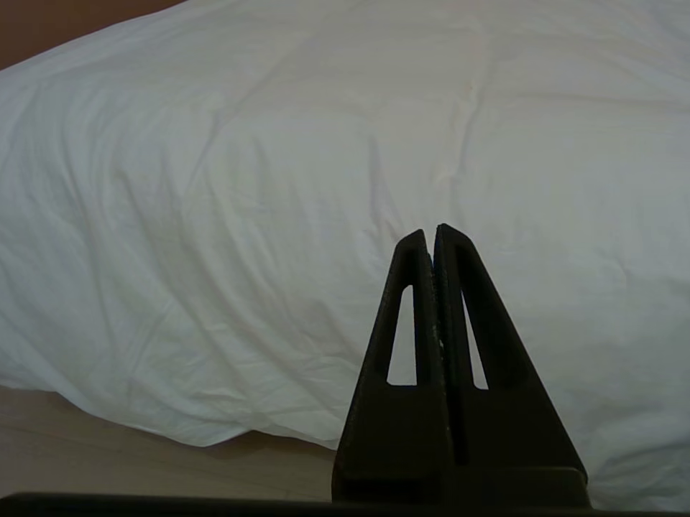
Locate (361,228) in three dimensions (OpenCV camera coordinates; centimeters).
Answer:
(1.9, -3.1, 48.0)

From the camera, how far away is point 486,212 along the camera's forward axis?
46.1 cm

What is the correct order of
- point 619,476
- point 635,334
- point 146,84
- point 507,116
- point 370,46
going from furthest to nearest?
point 370,46 > point 146,84 > point 507,116 > point 619,476 > point 635,334

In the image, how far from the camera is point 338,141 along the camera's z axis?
20.67 inches

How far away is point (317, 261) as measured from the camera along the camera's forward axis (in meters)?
0.49

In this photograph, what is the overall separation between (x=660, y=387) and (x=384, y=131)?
384 mm

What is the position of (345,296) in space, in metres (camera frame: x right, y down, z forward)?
(0.002, 0.038, 0.479)

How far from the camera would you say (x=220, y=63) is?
0.72 m

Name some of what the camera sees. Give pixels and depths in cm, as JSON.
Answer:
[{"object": "pale floor", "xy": [74, 453], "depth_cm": 90.3}]

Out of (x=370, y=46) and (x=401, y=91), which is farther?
(x=370, y=46)

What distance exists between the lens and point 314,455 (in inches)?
33.19

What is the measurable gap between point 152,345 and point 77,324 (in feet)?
0.33

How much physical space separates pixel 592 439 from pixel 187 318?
0.46 m

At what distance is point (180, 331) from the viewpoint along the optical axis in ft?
1.91

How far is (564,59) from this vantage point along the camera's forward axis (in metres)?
0.69

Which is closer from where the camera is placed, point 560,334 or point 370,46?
point 560,334

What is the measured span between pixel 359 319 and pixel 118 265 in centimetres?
29.1

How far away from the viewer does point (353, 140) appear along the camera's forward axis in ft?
1.72
